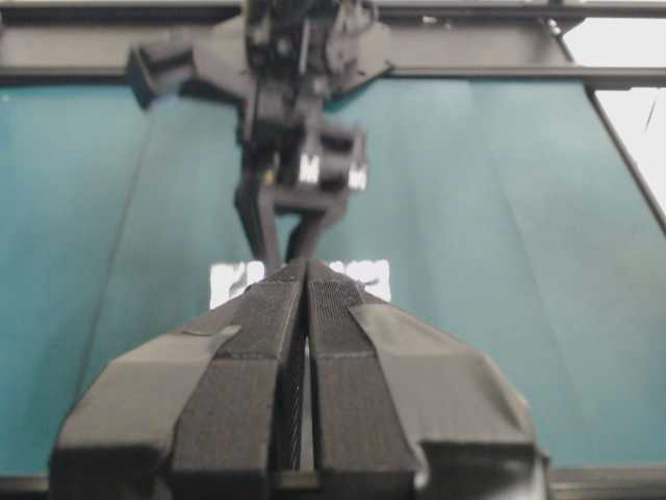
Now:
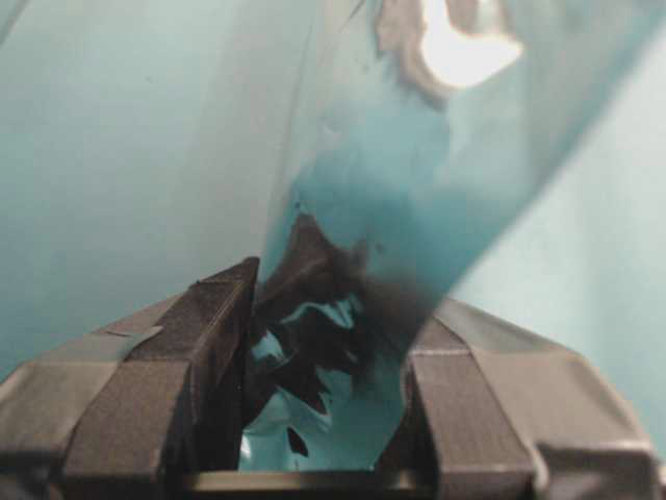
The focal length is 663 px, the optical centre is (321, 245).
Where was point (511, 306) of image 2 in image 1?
hidden
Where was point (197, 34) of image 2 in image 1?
[239, 281]
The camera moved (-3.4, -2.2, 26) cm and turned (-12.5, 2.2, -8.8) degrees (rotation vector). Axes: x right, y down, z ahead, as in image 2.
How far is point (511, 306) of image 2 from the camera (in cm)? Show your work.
In image 1: hidden, so can't triangulate
Depth by eye ≈ 17.1 cm
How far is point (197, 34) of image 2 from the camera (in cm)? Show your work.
In image 1: (239, 281)
Lens distortion: small
Without the rotation = (239, 281) rotated by (12.5, -2.2, 8.8) degrees = (218, 120)
Shift in y = 120 - 34 = 86 px
Pixels from centre = 120 - 245 = -125 px
Depth = (focal length * move down - pixels from centre * move ahead) / shift = (663 * (-2.2) - (-125) * 26) / 86 = (-1458.6 - (-3250)) / 86 = 1791.4 / 86 = 20.8 cm
